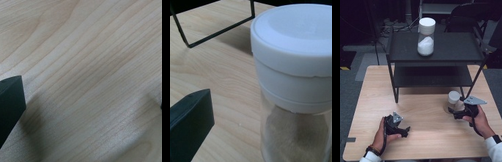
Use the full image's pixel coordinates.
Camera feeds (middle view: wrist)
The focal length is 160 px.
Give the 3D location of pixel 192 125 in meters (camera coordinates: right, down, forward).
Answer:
(-0.025, 0.020, 0.075)

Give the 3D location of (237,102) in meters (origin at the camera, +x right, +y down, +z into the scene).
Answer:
(-0.016, 0.029, 0.211)

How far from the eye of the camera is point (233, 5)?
51.2 centimetres

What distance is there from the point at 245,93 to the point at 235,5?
38.6cm

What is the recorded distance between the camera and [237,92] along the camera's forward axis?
0.225 m

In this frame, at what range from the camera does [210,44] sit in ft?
1.105

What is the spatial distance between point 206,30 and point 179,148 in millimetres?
359

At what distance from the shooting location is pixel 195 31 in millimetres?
384

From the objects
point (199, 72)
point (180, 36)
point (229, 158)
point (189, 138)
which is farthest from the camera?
point (180, 36)

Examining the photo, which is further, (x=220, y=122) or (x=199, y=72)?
(x=199, y=72)

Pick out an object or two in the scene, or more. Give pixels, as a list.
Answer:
- jar (309, 83)

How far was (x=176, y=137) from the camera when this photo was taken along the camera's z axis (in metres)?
0.064

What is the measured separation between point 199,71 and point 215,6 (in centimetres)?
32.5

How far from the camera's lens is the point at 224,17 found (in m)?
0.439

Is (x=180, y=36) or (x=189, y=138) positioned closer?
(x=189, y=138)

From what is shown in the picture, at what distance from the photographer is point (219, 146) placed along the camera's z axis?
0.554 feet

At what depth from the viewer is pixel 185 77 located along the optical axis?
0.865 ft

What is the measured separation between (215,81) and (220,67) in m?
0.036
